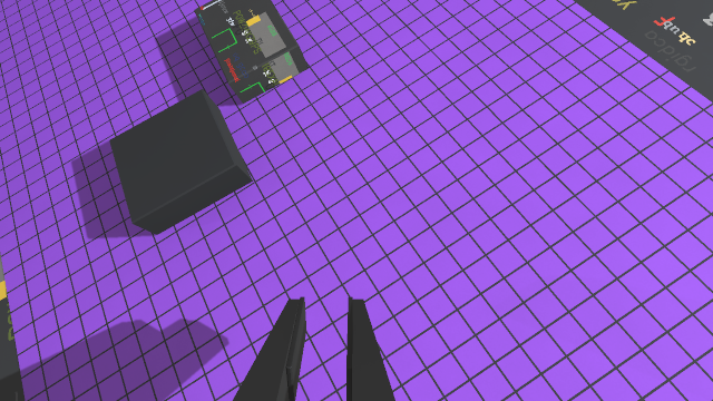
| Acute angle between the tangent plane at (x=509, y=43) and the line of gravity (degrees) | 90 |
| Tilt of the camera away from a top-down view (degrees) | 25 |
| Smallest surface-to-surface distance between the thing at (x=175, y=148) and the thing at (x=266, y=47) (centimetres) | 1.5 |
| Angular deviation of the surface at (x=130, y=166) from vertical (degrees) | 90 |
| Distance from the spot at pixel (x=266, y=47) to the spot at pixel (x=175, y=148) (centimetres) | 8.0 |
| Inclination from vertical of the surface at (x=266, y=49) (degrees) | 90 |
